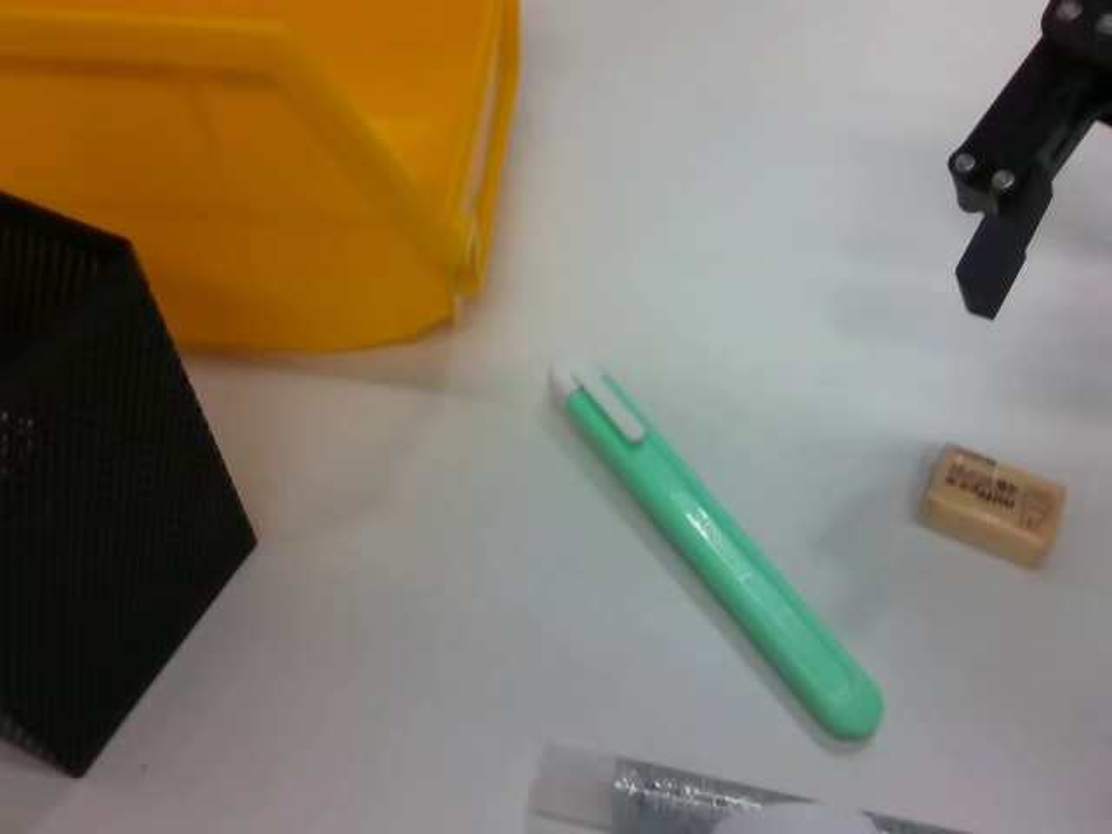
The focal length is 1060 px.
What's the camera depth reading for the green art knife near (720, 562)? No need to be exact.
~27 cm
Work out which of the eraser near (991, 504) and the pen holder near (87, 522) is closer to the camera.
The pen holder
How wide is the eraser near (991, 504) from the gripper's point of view? No need to be exact.
~2 cm
